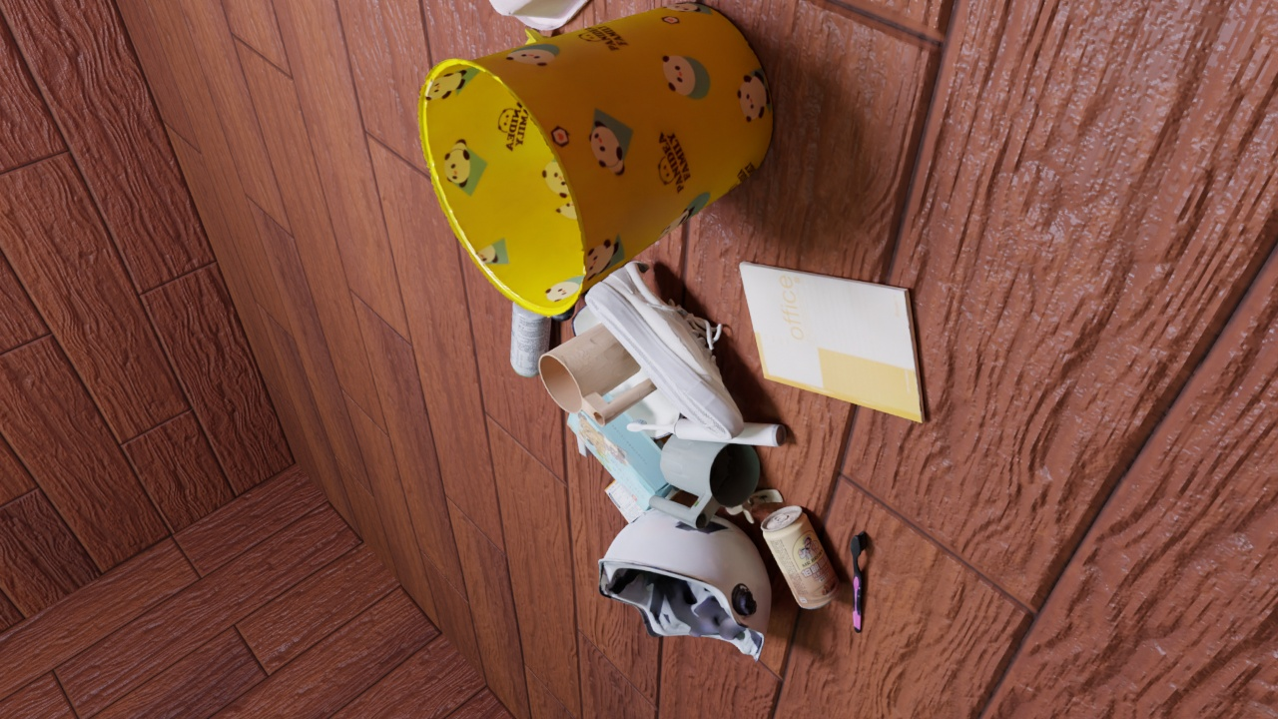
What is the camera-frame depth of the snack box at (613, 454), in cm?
124.4
